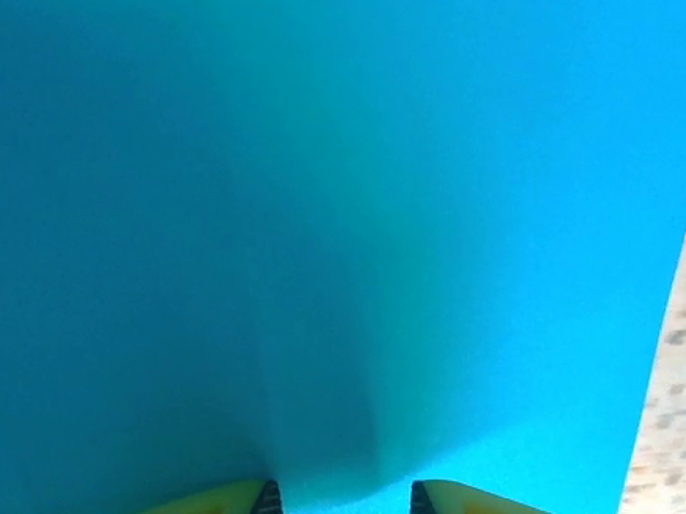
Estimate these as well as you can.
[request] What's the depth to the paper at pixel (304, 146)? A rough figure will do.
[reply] 8 centimetres
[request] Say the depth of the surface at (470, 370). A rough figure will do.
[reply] 10 centimetres
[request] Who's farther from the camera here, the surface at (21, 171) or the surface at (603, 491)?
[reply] the surface at (603, 491)
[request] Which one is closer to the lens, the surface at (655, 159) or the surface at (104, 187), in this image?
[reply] the surface at (104, 187)
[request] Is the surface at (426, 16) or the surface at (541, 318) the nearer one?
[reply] the surface at (426, 16)
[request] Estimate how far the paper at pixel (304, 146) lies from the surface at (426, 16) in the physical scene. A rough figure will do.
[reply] 2 centimetres
